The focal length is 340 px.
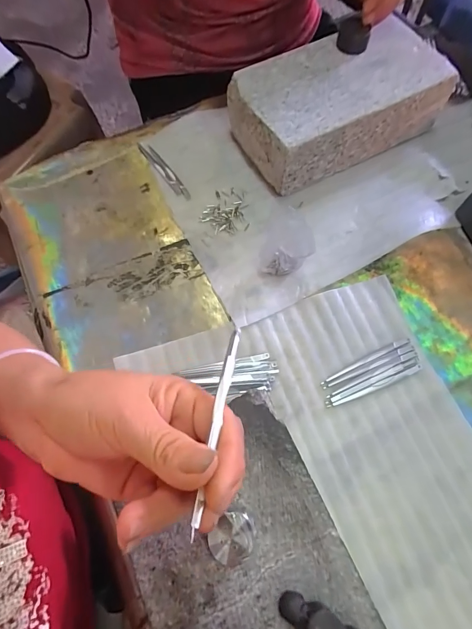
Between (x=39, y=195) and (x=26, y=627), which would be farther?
(x=39, y=195)

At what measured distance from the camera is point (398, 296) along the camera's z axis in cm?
39.5

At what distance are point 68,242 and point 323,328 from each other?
1.067ft

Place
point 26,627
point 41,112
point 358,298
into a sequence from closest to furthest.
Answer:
point 26,627, point 358,298, point 41,112

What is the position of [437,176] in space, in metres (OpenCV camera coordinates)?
(0.260, -0.178, 0.446)

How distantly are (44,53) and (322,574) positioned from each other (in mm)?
1801

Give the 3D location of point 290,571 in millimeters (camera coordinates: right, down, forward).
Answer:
(40, 190, 248)

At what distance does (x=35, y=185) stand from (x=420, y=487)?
1.881 feet

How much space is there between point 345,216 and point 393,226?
0.190ft

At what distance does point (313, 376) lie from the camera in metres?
0.36

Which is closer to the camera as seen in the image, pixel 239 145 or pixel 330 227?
pixel 330 227

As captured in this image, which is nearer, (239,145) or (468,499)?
(468,499)

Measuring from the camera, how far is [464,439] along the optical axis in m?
0.33

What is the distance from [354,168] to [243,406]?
35.8 cm

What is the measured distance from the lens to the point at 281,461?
10.82 inches

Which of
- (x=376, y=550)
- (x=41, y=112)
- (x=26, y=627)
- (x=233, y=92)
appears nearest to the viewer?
(x=26, y=627)

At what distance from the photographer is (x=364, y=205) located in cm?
43.6

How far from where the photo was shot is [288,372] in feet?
1.18

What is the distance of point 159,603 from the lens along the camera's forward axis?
0.797ft

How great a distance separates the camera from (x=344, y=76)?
41.7 cm

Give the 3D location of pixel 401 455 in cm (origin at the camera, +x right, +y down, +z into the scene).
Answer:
(16.0, 13.6, 32.6)

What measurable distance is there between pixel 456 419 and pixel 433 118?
395 millimetres

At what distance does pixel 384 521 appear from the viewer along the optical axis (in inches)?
12.03
